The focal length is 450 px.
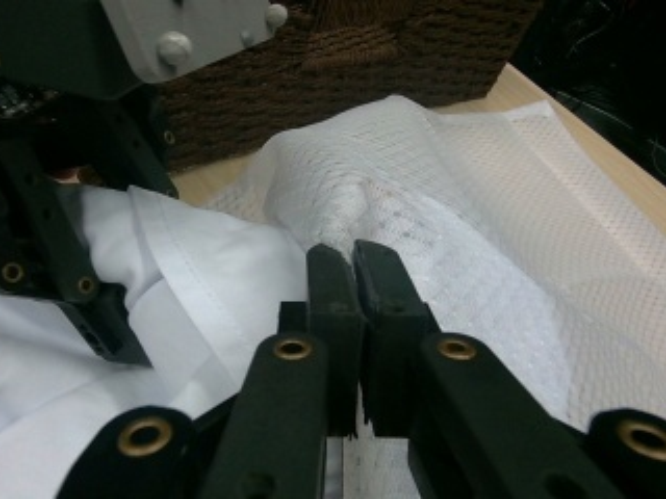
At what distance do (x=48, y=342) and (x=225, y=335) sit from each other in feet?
0.37

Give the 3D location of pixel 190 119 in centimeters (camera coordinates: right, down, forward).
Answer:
(-9.1, -8.3, 28.2)

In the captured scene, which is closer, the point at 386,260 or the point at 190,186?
the point at 386,260

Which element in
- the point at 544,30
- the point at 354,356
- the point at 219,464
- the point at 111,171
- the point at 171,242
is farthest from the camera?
the point at 544,30

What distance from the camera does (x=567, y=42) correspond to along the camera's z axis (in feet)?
5.77

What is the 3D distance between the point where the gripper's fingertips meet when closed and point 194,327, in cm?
4.1

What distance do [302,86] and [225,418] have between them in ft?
0.92

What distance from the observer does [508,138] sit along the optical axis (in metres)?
0.41

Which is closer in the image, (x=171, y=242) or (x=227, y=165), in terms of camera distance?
(x=171, y=242)

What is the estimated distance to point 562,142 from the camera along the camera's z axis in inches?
16.42

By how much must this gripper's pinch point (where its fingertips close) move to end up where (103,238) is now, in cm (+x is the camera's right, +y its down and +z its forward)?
(-6.8, -1.0, 1.1)

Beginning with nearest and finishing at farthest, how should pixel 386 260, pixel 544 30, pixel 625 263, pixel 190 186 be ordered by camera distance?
pixel 386 260 < pixel 190 186 < pixel 625 263 < pixel 544 30

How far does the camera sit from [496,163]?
1.267 ft

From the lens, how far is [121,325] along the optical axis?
13.4cm

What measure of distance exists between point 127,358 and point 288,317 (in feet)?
0.30

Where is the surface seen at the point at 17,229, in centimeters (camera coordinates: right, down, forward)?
(-8.3, -0.5, 11.4)

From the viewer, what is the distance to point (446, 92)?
409mm

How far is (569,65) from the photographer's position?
5.748 ft

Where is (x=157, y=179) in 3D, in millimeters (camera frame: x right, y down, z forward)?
(-63, -25, 158)

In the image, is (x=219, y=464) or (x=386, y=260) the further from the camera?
(x=386, y=260)

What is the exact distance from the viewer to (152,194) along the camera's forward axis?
14.3cm

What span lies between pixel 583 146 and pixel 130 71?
1.436 feet

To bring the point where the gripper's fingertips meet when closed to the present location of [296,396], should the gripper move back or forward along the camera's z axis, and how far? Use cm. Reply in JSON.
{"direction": "back", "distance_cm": 5.2}

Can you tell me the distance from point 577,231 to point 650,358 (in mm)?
103

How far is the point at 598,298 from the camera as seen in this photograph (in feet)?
1.04

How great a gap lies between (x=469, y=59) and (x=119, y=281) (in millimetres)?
363

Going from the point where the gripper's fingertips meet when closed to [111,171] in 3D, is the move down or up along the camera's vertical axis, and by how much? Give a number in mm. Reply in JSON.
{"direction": "up", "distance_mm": 33}
